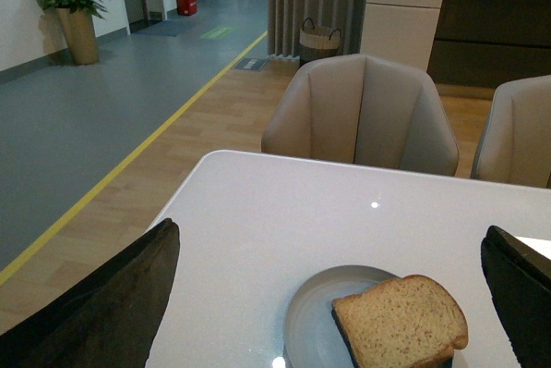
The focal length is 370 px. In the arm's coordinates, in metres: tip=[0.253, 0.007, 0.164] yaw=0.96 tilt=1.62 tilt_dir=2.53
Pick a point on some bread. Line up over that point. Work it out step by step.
Bread: pixel (399, 323)
Going straight down, the gripper lands: below the picture
Offset right in the picture ≈ 0.128 m
Offset up in the picture ≈ 0.220 m
Picture right, in the arm's axes = (cos(yaw), sin(yaw)) = (cos(0.96), sin(0.96)) = (0.574, 0.819)
Picture up, in the arm's axes = (-sin(yaw), cos(yaw)) = (-0.819, 0.574)
Move = offset right × picture right + offset up × picture up = 0.128 × (0.574, 0.819) + 0.220 × (-0.819, 0.574) = (-0.107, 0.231) m
Goal = tip + move = (0.253, 0.007) + (-0.107, 0.231) = (0.146, 0.238) m
Length of the move = √((-0.107)² + 0.231²) = 0.255 m
Lined up to begin with (within 0.02 m)? 0.255 ≥ 0.02, so no
